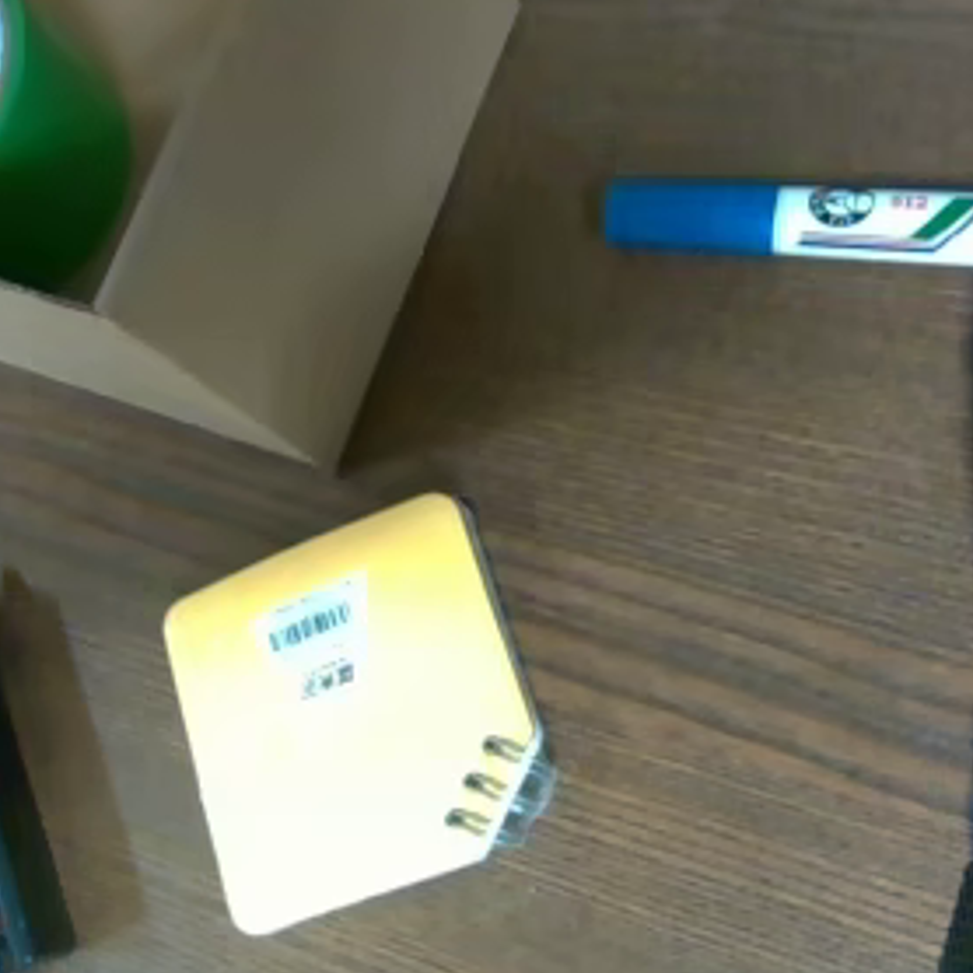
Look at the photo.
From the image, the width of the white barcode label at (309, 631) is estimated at twenty-four millimetres.
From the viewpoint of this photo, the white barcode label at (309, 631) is two hundred sixty millimetres away.
